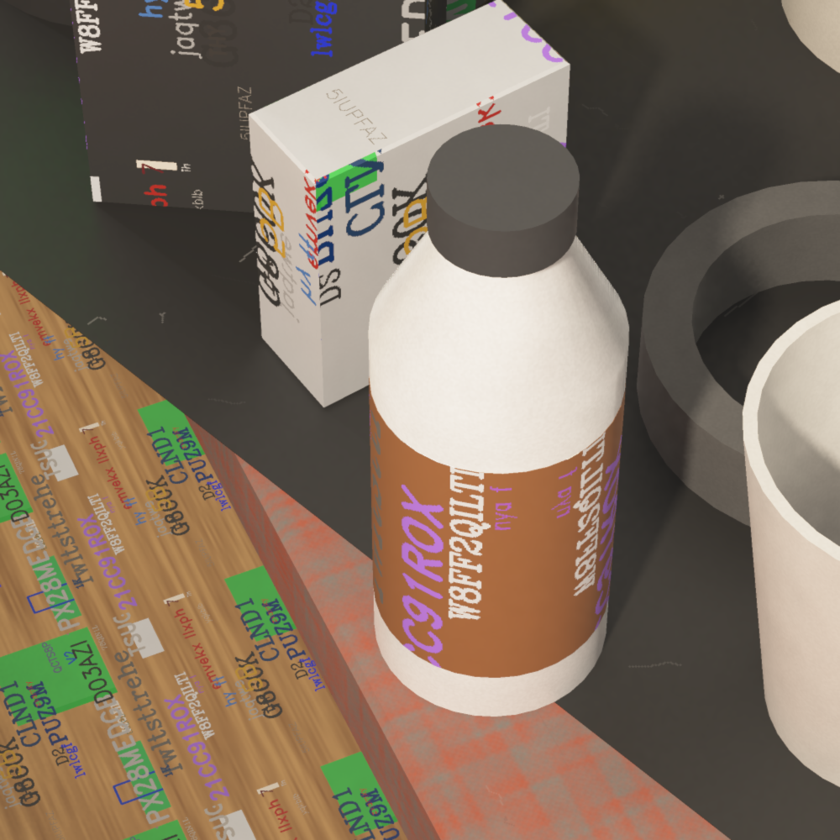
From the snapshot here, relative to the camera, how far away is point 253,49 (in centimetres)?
73.3

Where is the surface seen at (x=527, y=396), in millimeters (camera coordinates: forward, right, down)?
(594, 22, -5)

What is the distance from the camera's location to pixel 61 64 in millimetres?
815

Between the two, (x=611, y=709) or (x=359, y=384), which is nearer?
(x=611, y=709)

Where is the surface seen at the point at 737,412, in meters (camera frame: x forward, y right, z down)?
(0.700, 0.075, -0.002)

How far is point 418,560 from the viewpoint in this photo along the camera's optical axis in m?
0.638

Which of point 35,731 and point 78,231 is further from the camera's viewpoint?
point 35,731

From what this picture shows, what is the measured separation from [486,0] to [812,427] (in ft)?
0.740

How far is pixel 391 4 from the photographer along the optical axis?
2.353ft

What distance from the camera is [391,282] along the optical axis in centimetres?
61.0

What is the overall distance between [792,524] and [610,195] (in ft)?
0.684

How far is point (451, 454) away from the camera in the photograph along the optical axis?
0.605 m

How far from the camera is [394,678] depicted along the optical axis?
67.9cm

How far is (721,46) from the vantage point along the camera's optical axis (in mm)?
820

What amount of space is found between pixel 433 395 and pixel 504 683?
0.305 feet

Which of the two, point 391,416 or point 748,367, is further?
point 748,367

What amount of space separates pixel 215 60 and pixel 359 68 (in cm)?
5.4
